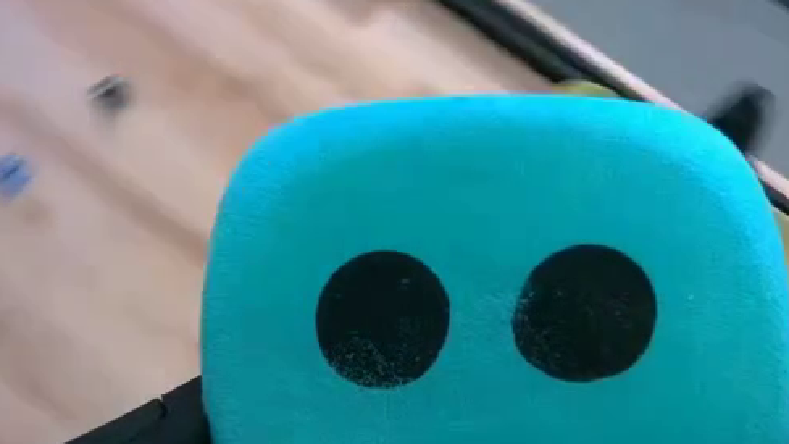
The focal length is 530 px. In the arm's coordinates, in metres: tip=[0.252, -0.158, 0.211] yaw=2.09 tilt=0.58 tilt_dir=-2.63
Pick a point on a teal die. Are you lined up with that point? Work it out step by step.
Teal die: pixel (496, 330)
Going straight down, the gripper lands at: (497, 359)
Gap right in the image ≈ -0.004 m
Gap up in the image ≈ 0.001 m
Image right, in the arm's axes = (cos(yaw), sin(yaw)) = (cos(2.09), sin(2.09)) = (-0.496, 0.868)
Image up, in the arm's axes = (-sin(yaw), cos(yaw)) = (-0.868, -0.496)
Move = gap right × image right + gap up × image up = -0.004 × (-0.496, 0.868) + 0.001 × (-0.868, -0.496) = (0.001, -0.004) m
Target = tip + move = (0.252, -0.158) + (0.001, -0.004) = (0.253, -0.162) m
Length of the move = √(0.001² + (-0.004)²) = 0.004 m
Lined up (within 0.02 m)? 0.004 < 0.02, so yes
